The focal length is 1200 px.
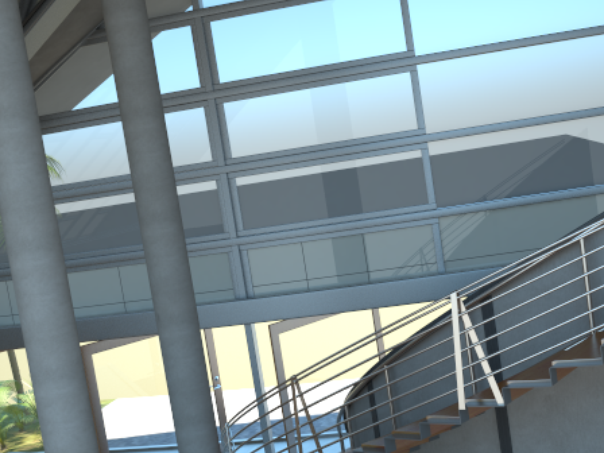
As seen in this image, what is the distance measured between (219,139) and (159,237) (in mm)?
4119

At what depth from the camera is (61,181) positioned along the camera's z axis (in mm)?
15330

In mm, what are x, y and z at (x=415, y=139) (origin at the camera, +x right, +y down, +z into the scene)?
(1325, -1003, 13980)

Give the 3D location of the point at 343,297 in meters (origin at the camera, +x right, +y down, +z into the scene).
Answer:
(0.49, 0.84, 14.08)

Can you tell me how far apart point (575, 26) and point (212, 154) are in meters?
4.50

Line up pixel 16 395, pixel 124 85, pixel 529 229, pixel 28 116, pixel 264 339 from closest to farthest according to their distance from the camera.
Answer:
1. pixel 28 116
2. pixel 124 85
3. pixel 529 229
4. pixel 16 395
5. pixel 264 339

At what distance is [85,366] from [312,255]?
317 centimetres

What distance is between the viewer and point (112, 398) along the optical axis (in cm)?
1515

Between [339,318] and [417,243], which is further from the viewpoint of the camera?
[339,318]

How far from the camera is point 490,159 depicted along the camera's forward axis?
13.9m

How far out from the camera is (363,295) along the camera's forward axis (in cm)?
1402

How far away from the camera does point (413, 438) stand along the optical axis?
27.5 ft

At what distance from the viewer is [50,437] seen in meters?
8.45

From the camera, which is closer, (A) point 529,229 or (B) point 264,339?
(A) point 529,229

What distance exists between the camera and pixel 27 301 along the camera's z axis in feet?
27.5

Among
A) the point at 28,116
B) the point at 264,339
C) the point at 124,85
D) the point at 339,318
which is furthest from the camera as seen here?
the point at 264,339

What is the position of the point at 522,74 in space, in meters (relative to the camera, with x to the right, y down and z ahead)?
(2.52, -1.72, 13.77)

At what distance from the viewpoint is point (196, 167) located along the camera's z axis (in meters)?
14.7

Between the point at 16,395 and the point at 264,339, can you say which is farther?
the point at 264,339

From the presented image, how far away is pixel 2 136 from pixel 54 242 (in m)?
0.80

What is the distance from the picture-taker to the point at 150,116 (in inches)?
416

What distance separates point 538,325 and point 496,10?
5705mm

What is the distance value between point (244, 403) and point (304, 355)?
5.35 metres
